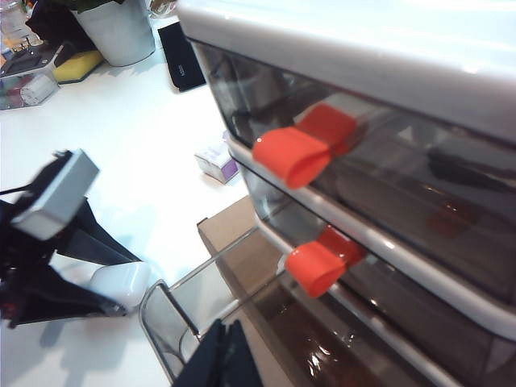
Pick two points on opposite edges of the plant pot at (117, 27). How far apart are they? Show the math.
Actual span: about 13.0 cm
Edges: (92, 39), (149, 25)
Span in the image = sqrt((149 - 92)^2 + (39 - 25)^2) = 59 px
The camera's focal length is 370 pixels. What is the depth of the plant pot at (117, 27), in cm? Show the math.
Distance = focal length * actual span / span in the image = 370 * 13.0 / 59 = 81.5 cm
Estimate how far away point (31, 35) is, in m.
1.060
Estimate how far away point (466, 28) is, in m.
0.061
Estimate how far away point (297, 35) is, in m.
0.079
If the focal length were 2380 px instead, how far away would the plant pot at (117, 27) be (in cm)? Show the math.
Distance = focal length * actual span / span in the image = 2380 * 13.0 / 59 = 524.4 cm
